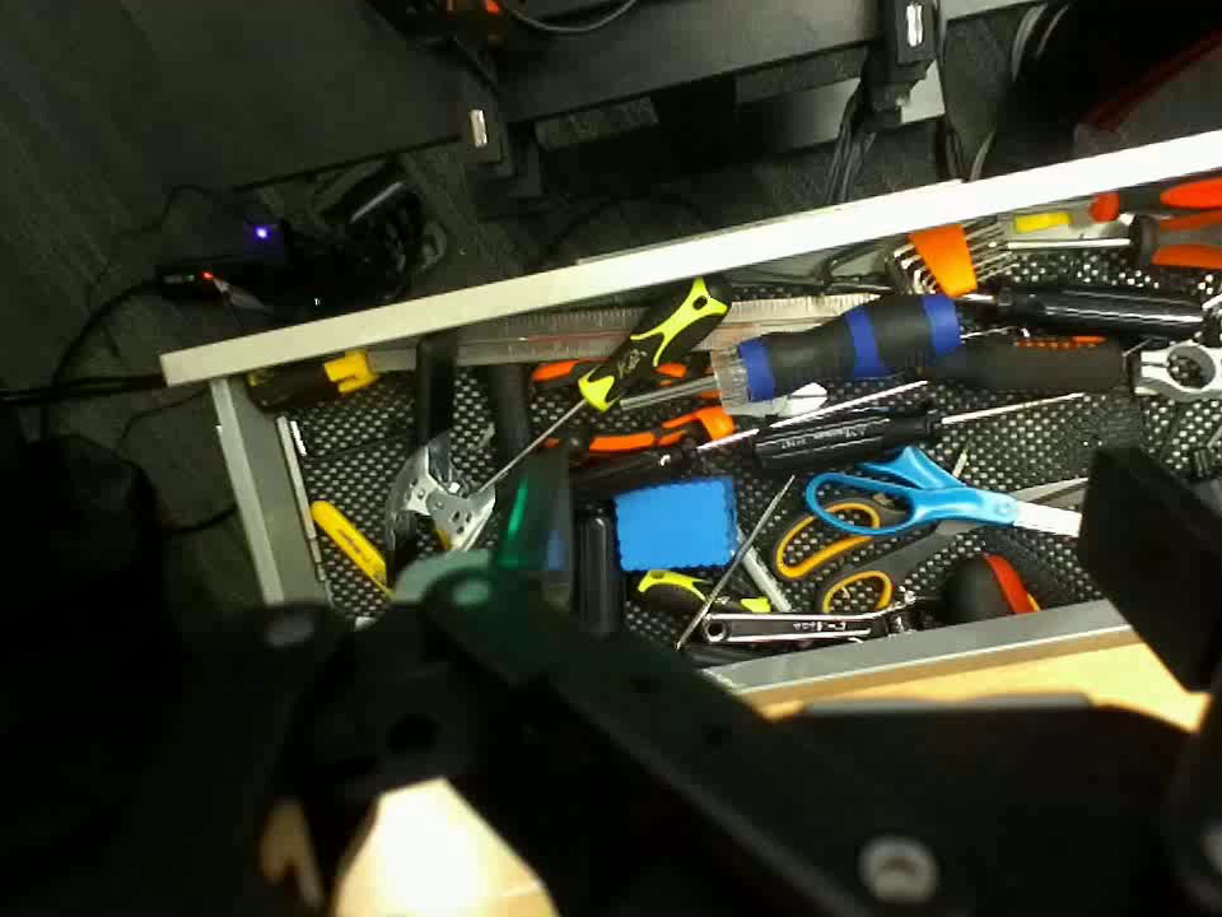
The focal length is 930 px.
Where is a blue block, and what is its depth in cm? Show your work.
Position in the image: (676, 517)
Edges: (618, 529), (736, 520)
Apparent span = sqrt((736 - 618)^2 + (529 - 520)^2) = 118 px
Actual span: about 7.2 cm
Depth = focal length * actual span / apparent span = 930 * 7.2 / 118 = 56.7 cm
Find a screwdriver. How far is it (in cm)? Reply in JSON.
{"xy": [682, 316], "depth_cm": 53.3}
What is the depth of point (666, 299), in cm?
53.7
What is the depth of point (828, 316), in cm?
54.0
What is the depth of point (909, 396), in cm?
55.9
